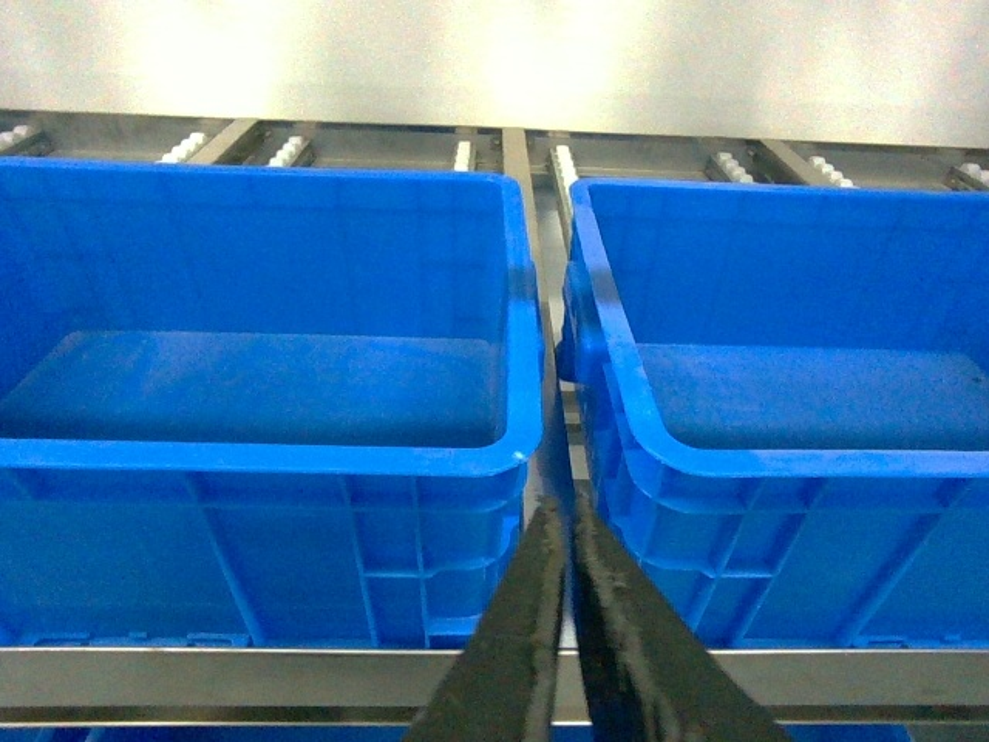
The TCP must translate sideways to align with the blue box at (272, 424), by 20.5 centimeters to the left.
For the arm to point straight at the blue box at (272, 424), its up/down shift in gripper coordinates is 21.2 centimeters down.
